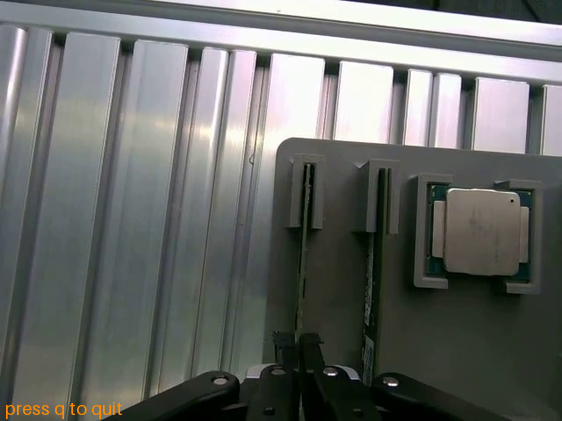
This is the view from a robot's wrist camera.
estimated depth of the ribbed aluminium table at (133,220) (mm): 192
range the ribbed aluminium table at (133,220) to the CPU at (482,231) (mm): 184
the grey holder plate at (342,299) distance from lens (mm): 182
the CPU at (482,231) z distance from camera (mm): 172
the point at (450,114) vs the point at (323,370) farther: point at (450,114)
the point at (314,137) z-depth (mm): 195
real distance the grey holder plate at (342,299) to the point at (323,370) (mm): 75
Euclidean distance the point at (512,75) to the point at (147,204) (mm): 223
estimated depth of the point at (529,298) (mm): 183
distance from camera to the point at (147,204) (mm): 192
